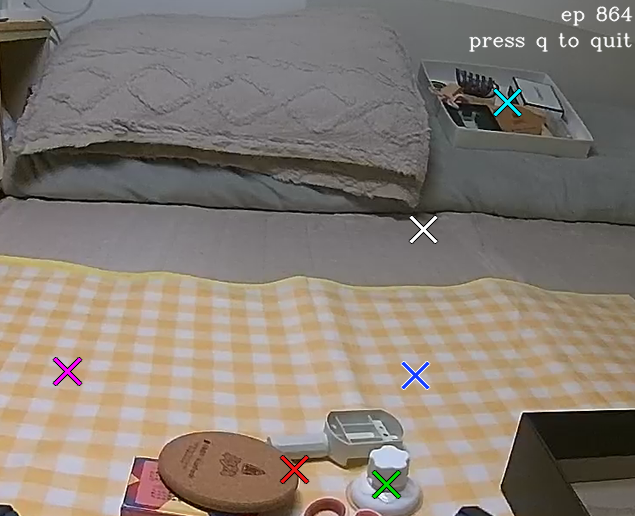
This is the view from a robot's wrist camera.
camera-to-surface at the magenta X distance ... 59cm
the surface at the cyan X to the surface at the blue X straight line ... 96cm
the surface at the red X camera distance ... 47cm
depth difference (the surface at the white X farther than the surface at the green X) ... 73cm
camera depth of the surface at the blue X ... 67cm
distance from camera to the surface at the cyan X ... 142cm
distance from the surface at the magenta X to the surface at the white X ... 76cm
